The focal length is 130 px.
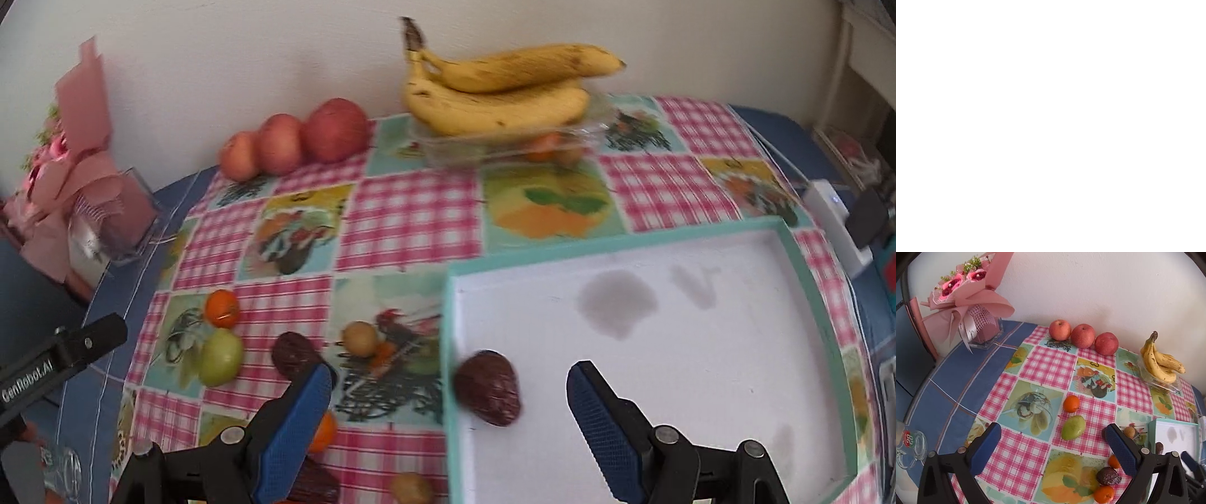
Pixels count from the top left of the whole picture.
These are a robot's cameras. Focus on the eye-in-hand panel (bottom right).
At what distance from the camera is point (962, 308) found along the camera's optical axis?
17.0cm

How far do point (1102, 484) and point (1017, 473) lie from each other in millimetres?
158

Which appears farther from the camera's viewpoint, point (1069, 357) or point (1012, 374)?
point (1069, 357)

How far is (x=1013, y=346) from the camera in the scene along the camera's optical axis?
0.370 m

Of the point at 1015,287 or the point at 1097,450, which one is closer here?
the point at 1097,450

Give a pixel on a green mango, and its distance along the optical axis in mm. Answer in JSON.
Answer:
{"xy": [1072, 427], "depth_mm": 201}

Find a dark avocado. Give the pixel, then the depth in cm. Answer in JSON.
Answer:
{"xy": [1108, 476], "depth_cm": 14.7}

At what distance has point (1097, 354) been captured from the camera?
0.369 metres

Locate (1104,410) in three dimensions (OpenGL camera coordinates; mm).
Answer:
(119, -71, -254)

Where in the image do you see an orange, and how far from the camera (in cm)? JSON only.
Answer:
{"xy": [1071, 404], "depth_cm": 23.0}

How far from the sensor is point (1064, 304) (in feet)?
1.219

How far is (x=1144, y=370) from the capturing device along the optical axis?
0.276m

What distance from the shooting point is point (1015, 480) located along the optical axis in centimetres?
16.1

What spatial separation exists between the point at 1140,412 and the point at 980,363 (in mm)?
454

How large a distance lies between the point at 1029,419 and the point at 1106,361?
0.275 meters

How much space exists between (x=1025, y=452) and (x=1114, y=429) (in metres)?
0.174

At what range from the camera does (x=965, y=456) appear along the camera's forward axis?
55 millimetres

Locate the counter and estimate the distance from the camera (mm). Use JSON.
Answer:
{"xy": [1042, 362], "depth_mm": 322}

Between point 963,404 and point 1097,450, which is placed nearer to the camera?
point 1097,450

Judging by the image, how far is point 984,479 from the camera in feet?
0.501

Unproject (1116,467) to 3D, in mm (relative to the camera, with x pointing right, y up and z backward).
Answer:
(120, -160, -161)
